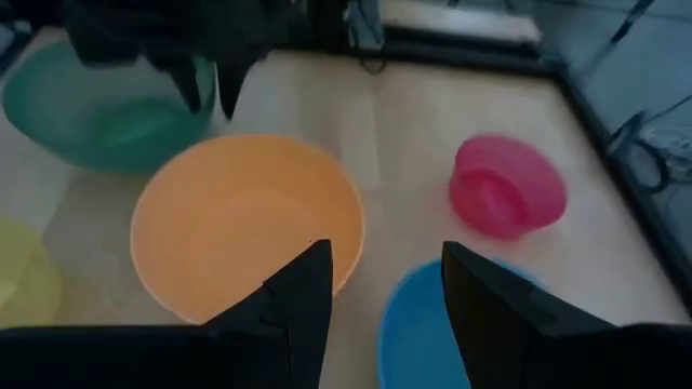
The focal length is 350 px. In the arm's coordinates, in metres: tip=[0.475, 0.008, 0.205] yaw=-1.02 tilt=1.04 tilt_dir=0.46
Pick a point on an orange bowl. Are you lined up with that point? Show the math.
Orange bowl: pixel (251, 196)
Where the gripper would land if lowered vertically: (322, 385)
Gap right in the image ≈ -0.079 m
Gap up in the image ≈ 0.159 m
Image right, in the arm's axes = (cos(yaw), sin(yaw)) = (cos(-1.02), sin(-1.02)) = (0.523, -0.852)
Image up, in the arm's axes = (-sin(yaw), cos(yaw)) = (0.852, 0.523)
Move = gap right × image right + gap up × image up = -0.079 × (0.523, -0.852) + 0.159 × (0.852, 0.523) = (0.094, 0.150) m
Goal = tip + move = (0.475, 0.008) + (0.094, 0.150) = (0.569, 0.158) m
Distance to move = √(0.094² + 0.150²) = 0.177 m
Lined up (within 0.02 m)? 0.177 ≥ 0.02, so no
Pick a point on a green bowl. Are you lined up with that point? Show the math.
Green bowl: pixel (106, 115)
Where the gripper would land if lowered vertically: (322, 385)
Gap right in the image ≈ -0.249 m
Gap up in the image ≈ 0.248 m
Image right, in the arm's axes = (cos(yaw), sin(yaw)) = (cos(-1.02), sin(-1.02)) = (0.523, -0.852)
Image up, in the arm's axes = (-sin(yaw), cos(yaw)) = (0.852, 0.523)
Move = gap right × image right + gap up × image up = -0.249 × (0.523, -0.852) + 0.248 × (0.852, 0.523) = (0.081, 0.342) m
Goal = tip + move = (0.475, 0.008) + (0.081, 0.342) = (0.556, 0.350) m
Distance to move = √(0.081² + 0.342²) = 0.351 m
Lined up (within 0.02 m)? 0.351 ≥ 0.02, so no
